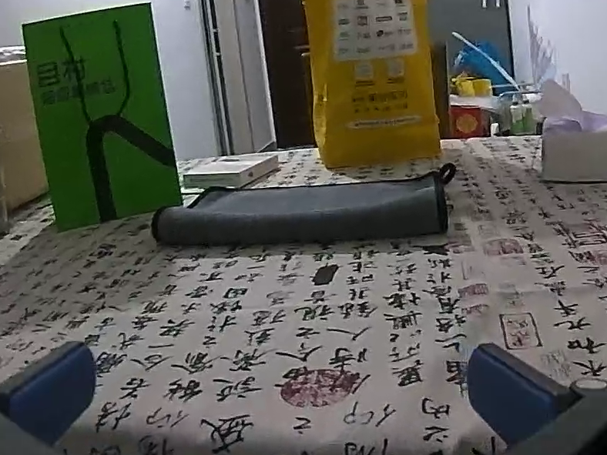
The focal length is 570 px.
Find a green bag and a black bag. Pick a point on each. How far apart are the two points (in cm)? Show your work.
Green bag: at (95, 72), depth ≈ 68.5 cm
Black bag: at (352, 211), depth ≈ 54.0 cm
Difference across the image ≈ 35.2 cm
Depth difference = 68.5 − 54.0 = 14.5 cm
Total distance = √(difference across the image² + depth difference²) = √(35.2² + 14.5²) = 38.1 cm
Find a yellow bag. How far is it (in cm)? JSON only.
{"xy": [365, 6], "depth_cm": 76.5}
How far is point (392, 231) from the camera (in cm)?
53.3
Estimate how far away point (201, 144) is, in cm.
382.5
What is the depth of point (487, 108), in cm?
222.6
